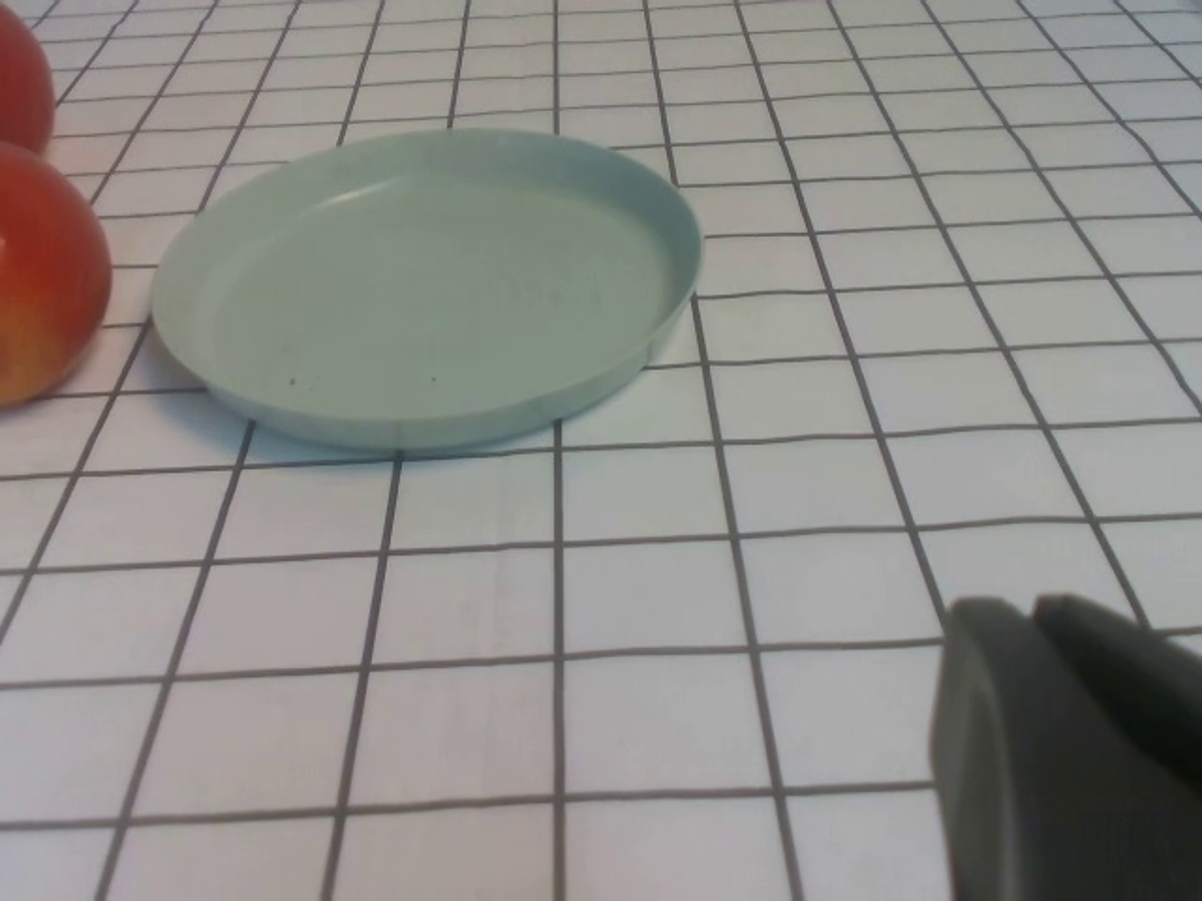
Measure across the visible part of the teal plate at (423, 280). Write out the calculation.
Actual span ~ 19.2 cm
Edges: (159, 336), (700, 246)
Span in the image = sqrt((700 - 159)**2 + (336 - 246)**2) = 548 px
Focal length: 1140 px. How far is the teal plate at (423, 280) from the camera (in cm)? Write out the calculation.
Distance = focal length * actual span / span in the image = 1140 * 19.2 / 548 = 39.9 cm
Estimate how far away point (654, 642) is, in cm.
30.1
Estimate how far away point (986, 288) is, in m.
0.422
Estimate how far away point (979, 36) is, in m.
0.593
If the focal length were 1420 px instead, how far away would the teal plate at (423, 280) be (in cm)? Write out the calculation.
Distance = focal length * actual span / span in the image = 1420 * 19.2 / 548 = 49.8 cm
